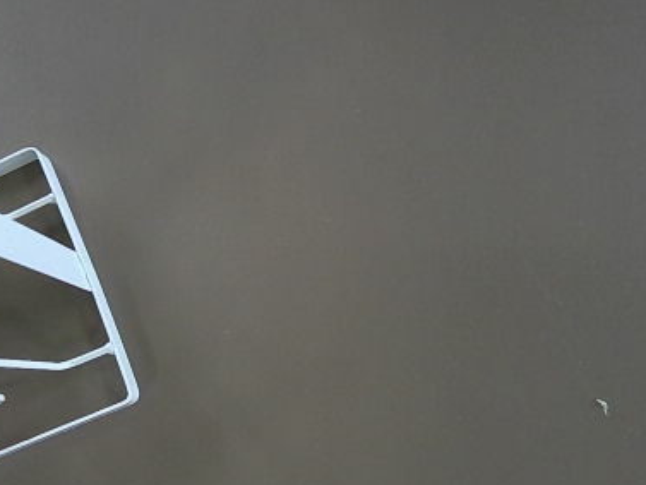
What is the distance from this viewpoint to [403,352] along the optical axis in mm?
365

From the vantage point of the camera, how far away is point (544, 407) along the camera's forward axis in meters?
0.359

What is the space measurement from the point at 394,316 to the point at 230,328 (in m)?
0.076

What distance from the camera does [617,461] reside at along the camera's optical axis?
1.163 feet

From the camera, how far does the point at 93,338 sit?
14.56 inches

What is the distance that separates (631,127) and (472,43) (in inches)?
3.22

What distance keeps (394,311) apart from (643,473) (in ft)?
0.419

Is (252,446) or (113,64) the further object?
(113,64)

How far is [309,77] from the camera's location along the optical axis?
0.390m

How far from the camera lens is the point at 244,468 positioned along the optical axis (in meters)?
0.357

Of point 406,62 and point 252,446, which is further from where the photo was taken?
point 406,62

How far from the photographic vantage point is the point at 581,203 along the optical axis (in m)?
0.375

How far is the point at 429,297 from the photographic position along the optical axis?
369 mm

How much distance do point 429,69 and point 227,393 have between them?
179 millimetres

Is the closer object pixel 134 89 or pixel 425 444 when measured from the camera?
pixel 425 444

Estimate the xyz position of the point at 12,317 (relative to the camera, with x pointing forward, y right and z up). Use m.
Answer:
(0.373, -0.150, -0.036)

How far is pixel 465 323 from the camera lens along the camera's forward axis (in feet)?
1.204

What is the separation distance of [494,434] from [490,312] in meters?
0.054

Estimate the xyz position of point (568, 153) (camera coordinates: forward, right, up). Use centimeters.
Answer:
(38.0, 11.1, 4.0)

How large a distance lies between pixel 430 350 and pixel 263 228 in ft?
0.315

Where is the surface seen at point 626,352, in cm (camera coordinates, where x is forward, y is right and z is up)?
(36.3, 13.3, -4.9)
